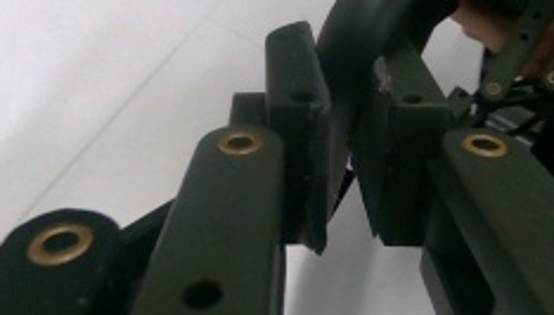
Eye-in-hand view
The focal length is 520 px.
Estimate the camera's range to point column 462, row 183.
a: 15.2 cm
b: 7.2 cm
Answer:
b: 7.2 cm
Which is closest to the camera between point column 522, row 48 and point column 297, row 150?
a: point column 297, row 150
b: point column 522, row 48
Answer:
a: point column 297, row 150
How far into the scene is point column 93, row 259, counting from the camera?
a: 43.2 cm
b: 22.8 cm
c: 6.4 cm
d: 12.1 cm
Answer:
c: 6.4 cm
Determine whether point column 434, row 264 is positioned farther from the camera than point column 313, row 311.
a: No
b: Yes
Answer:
a: No
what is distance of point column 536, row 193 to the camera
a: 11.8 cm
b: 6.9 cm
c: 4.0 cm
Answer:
b: 6.9 cm
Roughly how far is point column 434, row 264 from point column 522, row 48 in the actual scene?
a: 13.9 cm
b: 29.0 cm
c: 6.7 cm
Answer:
a: 13.9 cm
